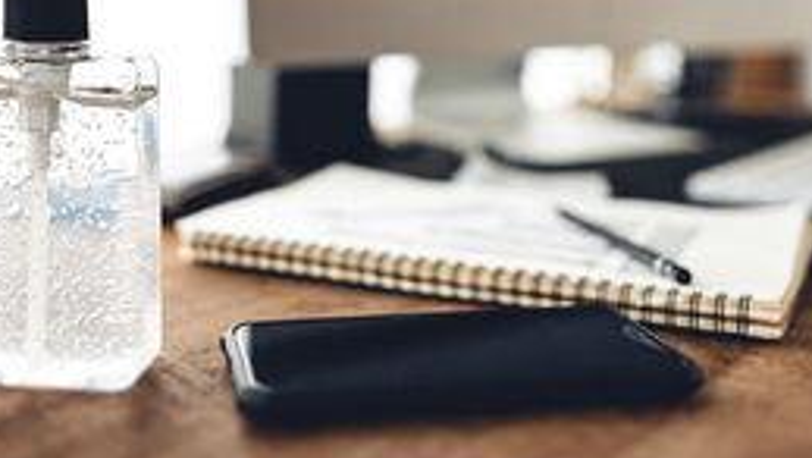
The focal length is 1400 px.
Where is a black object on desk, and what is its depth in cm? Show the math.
Location: (449, 365)
Opposite edges: (230, 365), (694, 365)
Size in the image = 694 - 230 = 464 px
True size ≈ 14.0 cm
Distance = focal length · true size / size in the image = 1400 · 14.0 / 464 = 42.2 cm
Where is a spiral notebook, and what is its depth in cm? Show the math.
Location: (515, 249)
Opposite edges: (177, 224), (804, 274)
Size in the image = √((804 - 177)² + (274 - 224)²) = 629 px
True size ≈ 25.0 cm
Distance = focal length · true size / size in the image = 1400 · 25.0 / 629 = 55.6 cm
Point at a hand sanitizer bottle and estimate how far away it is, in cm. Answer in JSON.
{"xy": [45, 189], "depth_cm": 44.1}
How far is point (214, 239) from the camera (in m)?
0.581
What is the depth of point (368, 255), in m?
0.545
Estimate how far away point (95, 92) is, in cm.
45.0
